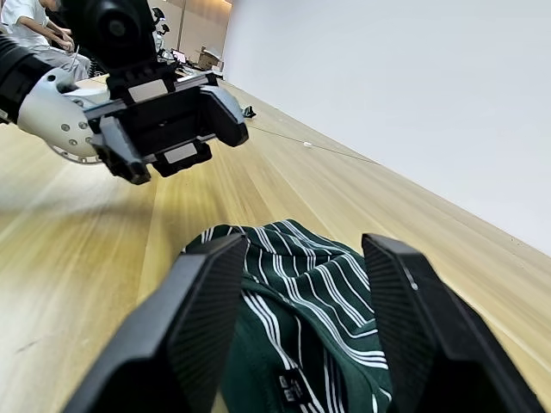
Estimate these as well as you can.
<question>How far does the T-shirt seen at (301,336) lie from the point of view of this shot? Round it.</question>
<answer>0.16 m.</answer>
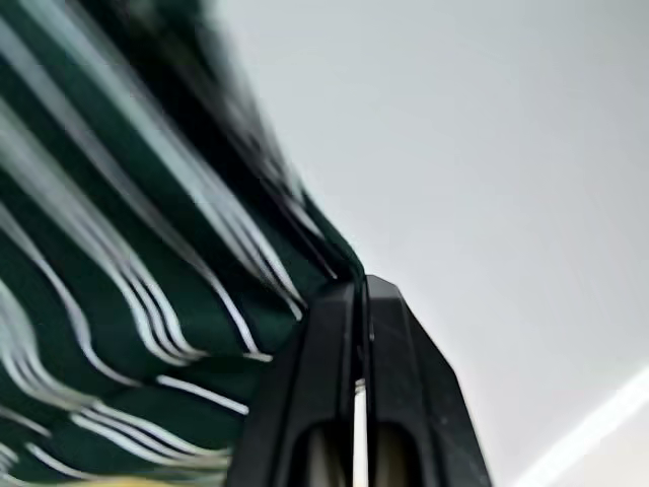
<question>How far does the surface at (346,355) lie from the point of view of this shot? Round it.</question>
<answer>0.06 m.</answer>
